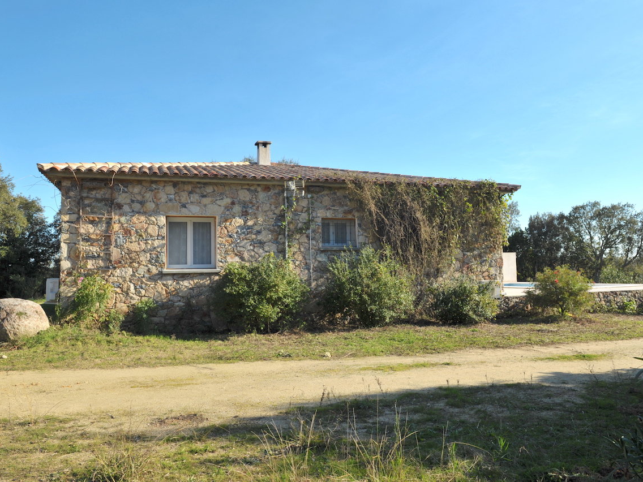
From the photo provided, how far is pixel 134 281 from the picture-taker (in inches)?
403

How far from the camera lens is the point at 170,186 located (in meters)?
10.6

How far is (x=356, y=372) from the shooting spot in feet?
21.1

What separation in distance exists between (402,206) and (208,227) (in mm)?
5038

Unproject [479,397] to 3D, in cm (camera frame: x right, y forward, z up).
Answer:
(173, 491, -171)

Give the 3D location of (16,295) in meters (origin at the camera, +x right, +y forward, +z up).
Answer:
(-15.29, 22.58, -2.71)

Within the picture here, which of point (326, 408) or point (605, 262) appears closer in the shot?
point (326, 408)

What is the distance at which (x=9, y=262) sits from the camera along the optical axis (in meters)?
23.7

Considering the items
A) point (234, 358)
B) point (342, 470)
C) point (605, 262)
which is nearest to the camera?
point (342, 470)

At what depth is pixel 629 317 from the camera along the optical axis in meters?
12.3

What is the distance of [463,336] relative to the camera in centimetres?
946

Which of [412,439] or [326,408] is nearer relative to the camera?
[412,439]

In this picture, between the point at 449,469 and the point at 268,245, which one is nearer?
the point at 449,469

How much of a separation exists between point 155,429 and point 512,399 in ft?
11.9

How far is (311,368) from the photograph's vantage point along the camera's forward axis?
678 cm

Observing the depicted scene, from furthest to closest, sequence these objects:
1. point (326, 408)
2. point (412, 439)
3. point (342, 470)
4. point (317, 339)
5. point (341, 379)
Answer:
point (317, 339) > point (341, 379) > point (326, 408) > point (412, 439) > point (342, 470)

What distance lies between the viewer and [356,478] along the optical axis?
10.1 feet

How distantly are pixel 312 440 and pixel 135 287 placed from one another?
7778mm

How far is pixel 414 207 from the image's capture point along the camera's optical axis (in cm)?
1191

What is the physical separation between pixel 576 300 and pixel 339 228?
6359 millimetres

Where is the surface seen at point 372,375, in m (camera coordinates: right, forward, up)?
(0.71, 6.19, -1.86)

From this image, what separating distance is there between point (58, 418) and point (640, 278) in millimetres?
27137

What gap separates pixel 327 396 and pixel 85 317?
6.88 metres
